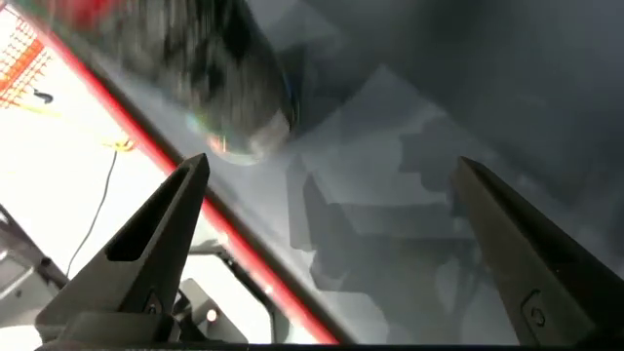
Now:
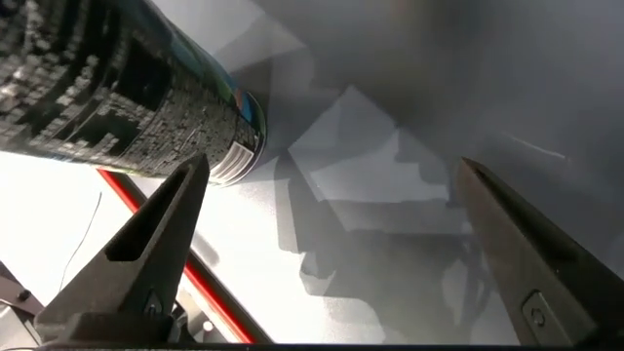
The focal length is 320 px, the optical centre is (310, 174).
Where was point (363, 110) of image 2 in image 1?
[388, 89]
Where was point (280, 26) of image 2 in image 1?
[312, 15]
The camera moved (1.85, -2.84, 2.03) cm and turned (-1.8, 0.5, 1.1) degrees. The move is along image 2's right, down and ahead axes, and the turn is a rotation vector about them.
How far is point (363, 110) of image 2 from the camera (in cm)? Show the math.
Match in image 1: (388, 89)
Lens distortion: small
Without the rotation = (388, 89) rotated by (1.8, -0.5, -1.1) degrees = (384, 77)
Parallax in y = 77 - 110 = -33 px
Pixels from centre = 77 - 174 = -97 px
Depth = (focal length * move down - pixels from centre * move ahead) / parallax = (320 * (-2.84) - (-97) * 2.03) / (-33) = (-908.8 - (-196.91)) / (-33) = -711.89 / (-33) = 21.6 cm
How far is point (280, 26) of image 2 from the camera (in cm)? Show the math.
Match in image 1: (312, 15)
Lens distortion: small
Without the rotation = (312, 15) rotated by (1.8, -0.5, -1.1) degrees = (306, 2)
Parallax in x = 306 - 280 = 26 px
Pixels from centre = 306 - 310 = -4 px
Depth = (focal length * move right - pixels from centre * move ahead) / parallax = (320 * 1.85 - (-4) * 2.03) / 26 = (592 - (-8.12)) / 26 = 600.12 / 26 = 23.1 cm
